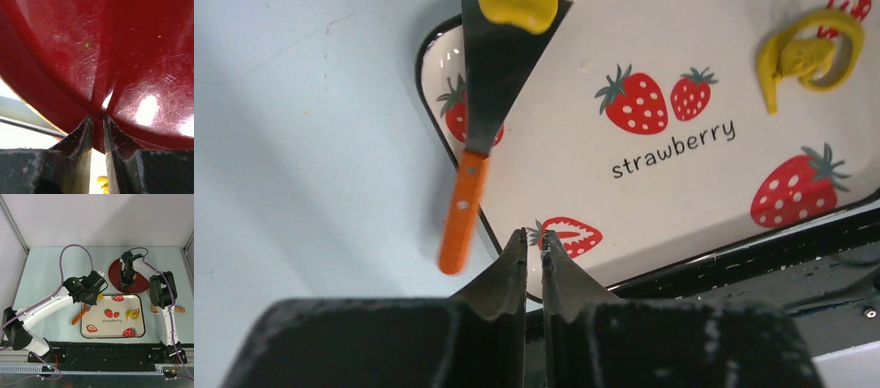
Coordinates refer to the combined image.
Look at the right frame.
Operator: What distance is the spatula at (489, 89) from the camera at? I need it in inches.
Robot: 10.6 in
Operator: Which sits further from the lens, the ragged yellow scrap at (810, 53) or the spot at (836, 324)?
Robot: The spot at (836, 324)
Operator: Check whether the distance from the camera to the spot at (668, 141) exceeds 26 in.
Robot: No
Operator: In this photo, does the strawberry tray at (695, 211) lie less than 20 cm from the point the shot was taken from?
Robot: No
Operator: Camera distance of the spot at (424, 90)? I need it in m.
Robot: 0.275 m
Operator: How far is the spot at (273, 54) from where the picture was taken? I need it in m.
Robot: 0.283 m
